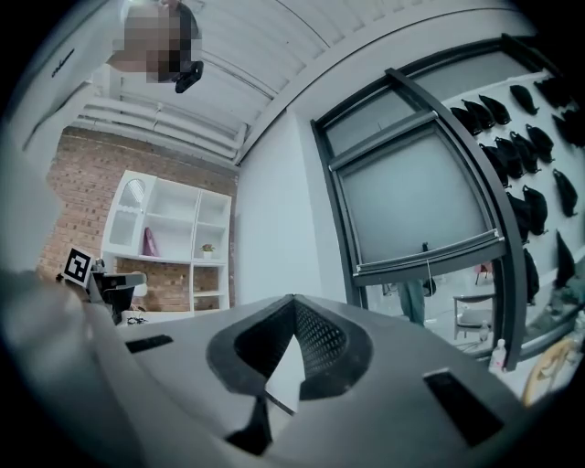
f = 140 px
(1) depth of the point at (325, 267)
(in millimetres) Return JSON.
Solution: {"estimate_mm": 689}
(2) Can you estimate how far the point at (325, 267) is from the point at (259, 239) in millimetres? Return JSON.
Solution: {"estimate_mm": 608}
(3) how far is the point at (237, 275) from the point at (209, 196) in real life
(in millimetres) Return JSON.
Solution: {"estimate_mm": 827}
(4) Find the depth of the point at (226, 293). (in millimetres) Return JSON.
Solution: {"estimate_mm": 1027}
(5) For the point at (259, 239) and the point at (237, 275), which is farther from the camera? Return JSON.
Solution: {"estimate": "point at (237, 275)"}
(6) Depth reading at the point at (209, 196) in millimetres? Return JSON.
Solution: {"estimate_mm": 1173}
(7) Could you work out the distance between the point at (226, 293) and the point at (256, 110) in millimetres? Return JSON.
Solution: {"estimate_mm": 1992}
